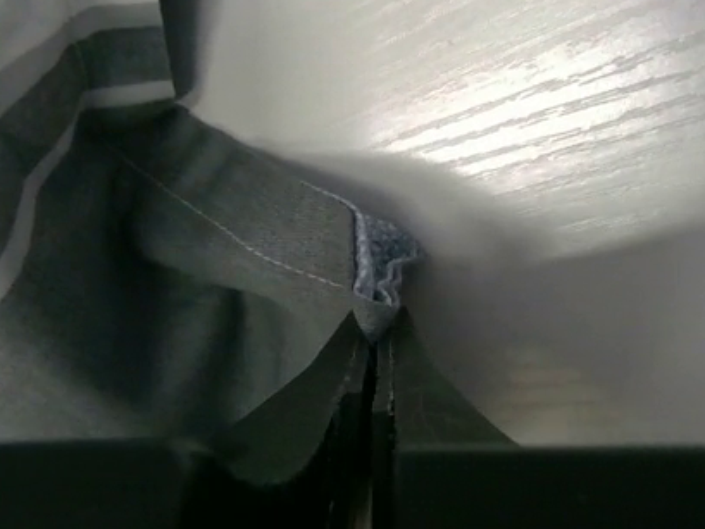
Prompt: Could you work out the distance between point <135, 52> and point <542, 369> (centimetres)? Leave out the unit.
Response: 11.6

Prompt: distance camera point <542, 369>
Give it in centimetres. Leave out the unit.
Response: 13.9

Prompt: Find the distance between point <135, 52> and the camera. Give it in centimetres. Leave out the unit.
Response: 15.9

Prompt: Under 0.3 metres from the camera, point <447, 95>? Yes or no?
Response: yes

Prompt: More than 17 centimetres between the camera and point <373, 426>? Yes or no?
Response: no

